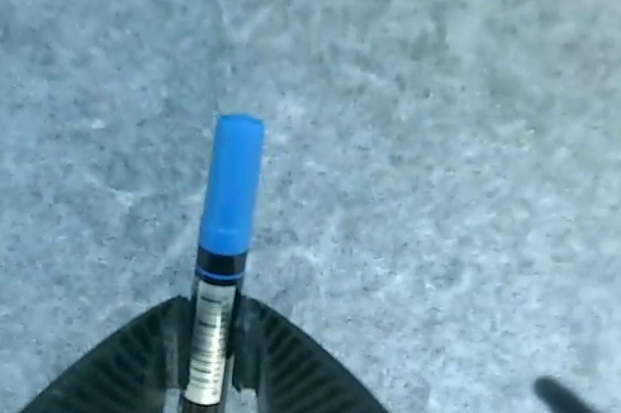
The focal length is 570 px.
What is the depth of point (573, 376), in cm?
16.3
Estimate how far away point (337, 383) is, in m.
0.102
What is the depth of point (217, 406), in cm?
12.8
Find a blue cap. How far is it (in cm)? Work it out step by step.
Location: (227, 219)
Opposite edges: (222, 255), (242, 114)
Apparent size = √((242 − 222)² + (255 − 114)²) = 142 px
Physical size ≈ 2.9 cm
Distance from the camera = focal length × physical size ÷ apparent size = 570 × 2.9 ÷ 142 = 11.6 cm
